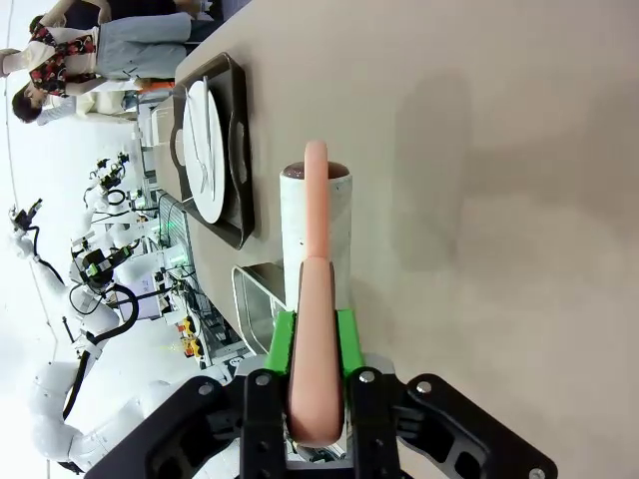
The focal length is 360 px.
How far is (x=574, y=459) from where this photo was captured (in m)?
0.170

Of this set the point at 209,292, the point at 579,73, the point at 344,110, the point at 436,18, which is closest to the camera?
the point at 579,73

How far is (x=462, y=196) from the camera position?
224 mm

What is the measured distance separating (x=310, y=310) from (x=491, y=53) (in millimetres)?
181

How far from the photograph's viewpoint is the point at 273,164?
0.436 m

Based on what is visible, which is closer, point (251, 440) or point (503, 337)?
point (251, 440)

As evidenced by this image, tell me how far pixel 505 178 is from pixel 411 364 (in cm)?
18.2

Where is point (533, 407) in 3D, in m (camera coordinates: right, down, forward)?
(0.145, 0.110, 0.199)

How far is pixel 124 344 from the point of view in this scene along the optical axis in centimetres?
374.5

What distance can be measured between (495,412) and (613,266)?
14.2 centimetres

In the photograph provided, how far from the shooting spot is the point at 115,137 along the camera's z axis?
4376 mm

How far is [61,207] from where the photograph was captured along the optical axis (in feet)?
13.625

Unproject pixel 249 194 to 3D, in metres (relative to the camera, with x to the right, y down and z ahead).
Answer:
(-0.103, -0.074, 0.506)

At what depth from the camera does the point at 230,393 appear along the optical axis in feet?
0.337

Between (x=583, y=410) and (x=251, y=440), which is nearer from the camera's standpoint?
(x=251, y=440)

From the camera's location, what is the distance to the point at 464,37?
0.620 feet

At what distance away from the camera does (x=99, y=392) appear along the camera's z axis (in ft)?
10.796

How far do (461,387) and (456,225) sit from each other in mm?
128

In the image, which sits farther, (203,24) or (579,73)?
(203,24)

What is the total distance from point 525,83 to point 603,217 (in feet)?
0.279

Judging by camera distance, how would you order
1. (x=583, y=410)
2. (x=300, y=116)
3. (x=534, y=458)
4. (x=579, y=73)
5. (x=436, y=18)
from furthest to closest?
(x=300, y=116), (x=436, y=18), (x=583, y=410), (x=579, y=73), (x=534, y=458)

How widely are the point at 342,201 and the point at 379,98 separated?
0.380ft

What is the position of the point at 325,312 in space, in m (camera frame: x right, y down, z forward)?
(0.002, 0.025, 0.136)
